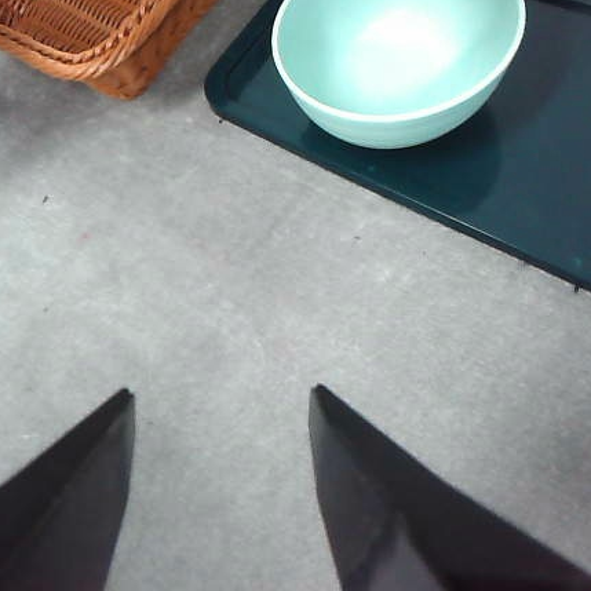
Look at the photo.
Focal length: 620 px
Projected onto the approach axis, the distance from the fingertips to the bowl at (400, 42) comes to 27.4 cm.
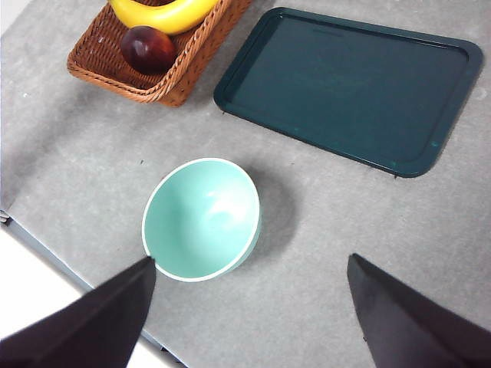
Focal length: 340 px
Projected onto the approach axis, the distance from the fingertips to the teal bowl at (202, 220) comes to 22.8 cm.
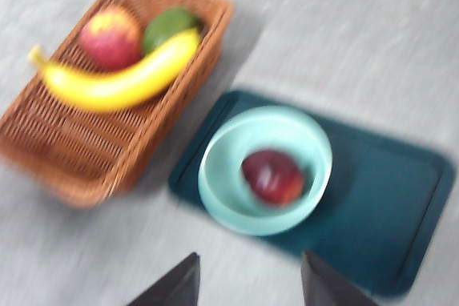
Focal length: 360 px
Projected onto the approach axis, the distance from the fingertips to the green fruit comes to 34.8 cm.
